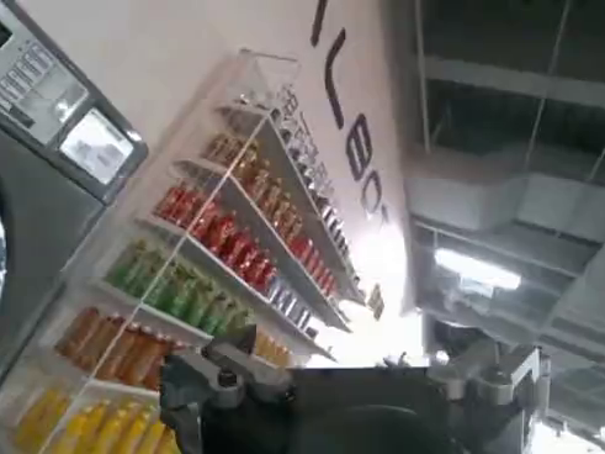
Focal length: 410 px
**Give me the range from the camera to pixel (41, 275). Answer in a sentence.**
I'd say 68 cm.

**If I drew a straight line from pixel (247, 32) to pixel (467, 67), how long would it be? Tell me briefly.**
226 cm

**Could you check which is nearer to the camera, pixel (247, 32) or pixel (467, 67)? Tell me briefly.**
Pixel (247, 32), by the look of it.

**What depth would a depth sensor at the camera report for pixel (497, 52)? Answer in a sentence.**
It's about 335 cm away.

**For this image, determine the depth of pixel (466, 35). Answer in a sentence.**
That's 355 cm.

